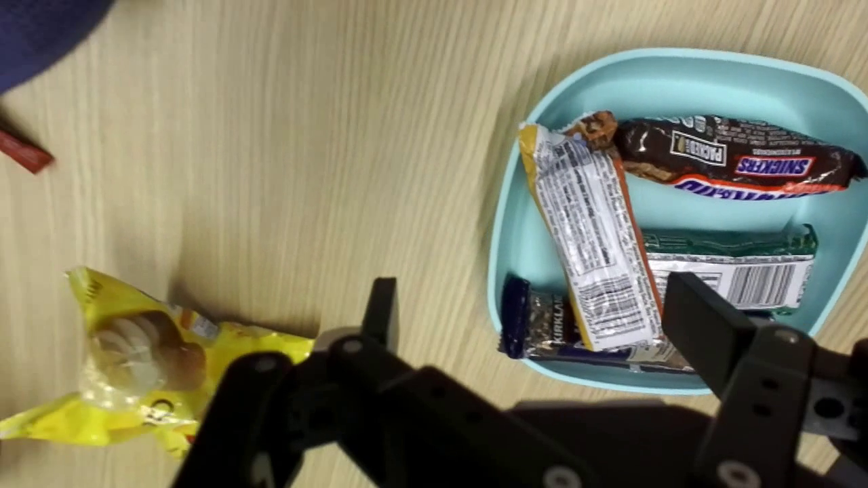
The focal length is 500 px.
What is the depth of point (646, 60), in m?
0.236
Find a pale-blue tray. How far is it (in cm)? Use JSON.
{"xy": [685, 85], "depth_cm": 24.9}
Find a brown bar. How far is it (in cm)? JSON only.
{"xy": [738, 153], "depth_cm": 24.8}
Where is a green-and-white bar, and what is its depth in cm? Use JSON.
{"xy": [755, 268], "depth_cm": 26.6}
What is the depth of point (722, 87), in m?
0.249
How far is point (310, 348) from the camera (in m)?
0.299
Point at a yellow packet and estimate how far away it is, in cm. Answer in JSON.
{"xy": [146, 366], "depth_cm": 25.4}
